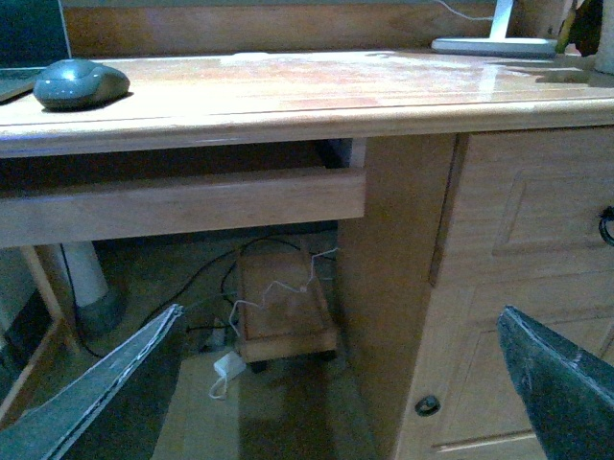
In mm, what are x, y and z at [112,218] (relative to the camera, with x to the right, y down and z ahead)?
(-165, -14, 321)

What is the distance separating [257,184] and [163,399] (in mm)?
253

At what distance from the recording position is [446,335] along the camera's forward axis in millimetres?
513

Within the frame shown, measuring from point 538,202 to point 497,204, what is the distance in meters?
0.048

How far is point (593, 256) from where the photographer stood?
1.517 feet

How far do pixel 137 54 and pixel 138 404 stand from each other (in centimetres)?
79.4

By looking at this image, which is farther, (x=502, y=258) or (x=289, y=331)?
(x=289, y=331)

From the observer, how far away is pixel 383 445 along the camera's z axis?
740 mm

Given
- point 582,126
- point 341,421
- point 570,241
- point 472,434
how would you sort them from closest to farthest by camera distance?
point 582,126 → point 570,241 → point 472,434 → point 341,421

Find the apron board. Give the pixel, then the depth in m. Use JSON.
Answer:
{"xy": [183, 205], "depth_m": 0.326}

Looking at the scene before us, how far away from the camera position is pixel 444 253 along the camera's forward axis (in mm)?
433

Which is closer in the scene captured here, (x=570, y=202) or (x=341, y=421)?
(x=570, y=202)

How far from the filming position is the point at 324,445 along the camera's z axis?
0.826m

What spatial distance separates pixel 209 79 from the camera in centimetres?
46.7

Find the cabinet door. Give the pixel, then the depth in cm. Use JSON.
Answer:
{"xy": [523, 288], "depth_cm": 47.9}

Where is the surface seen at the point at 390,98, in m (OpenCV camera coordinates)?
(0.080, -0.132, 0.367)

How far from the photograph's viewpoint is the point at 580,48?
56.1cm

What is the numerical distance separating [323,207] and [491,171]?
0.177 m

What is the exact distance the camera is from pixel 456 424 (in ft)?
2.091
